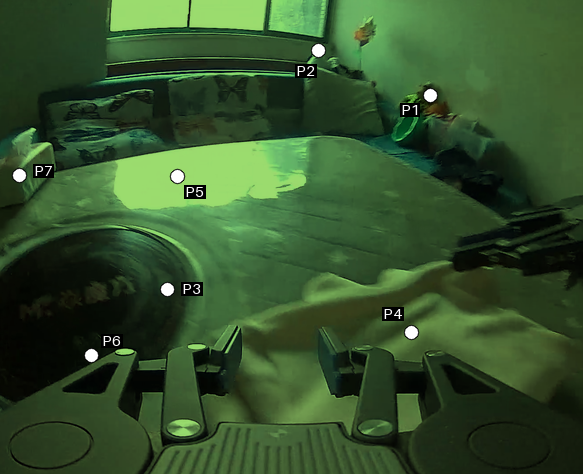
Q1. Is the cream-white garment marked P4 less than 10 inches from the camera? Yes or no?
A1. yes

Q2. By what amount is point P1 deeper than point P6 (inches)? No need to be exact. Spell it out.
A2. seventy-five inches

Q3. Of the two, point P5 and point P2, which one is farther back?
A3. point P2

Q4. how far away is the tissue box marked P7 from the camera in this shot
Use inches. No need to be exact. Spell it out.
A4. fourteen inches

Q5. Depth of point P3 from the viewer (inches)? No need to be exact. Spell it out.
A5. eleven inches

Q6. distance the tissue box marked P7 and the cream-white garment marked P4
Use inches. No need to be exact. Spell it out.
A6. twenty inches

